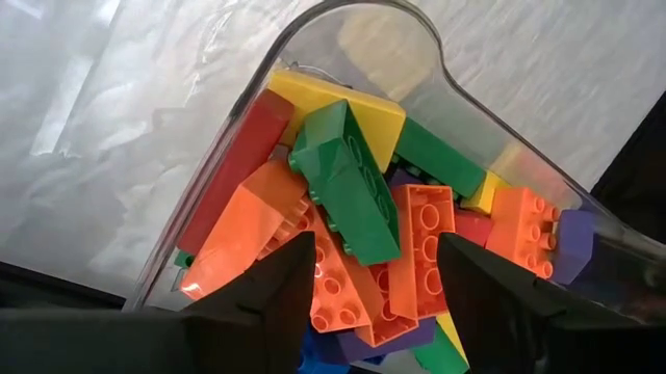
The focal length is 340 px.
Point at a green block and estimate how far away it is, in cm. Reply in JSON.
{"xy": [331, 156], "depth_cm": 11.9}
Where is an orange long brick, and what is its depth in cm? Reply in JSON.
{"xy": [264, 206], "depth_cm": 11.7}
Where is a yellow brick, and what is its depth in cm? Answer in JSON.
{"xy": [480, 203], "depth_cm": 19.3}
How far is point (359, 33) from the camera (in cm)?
18.9
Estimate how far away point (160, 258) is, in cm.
19.8
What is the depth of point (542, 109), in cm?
24.2
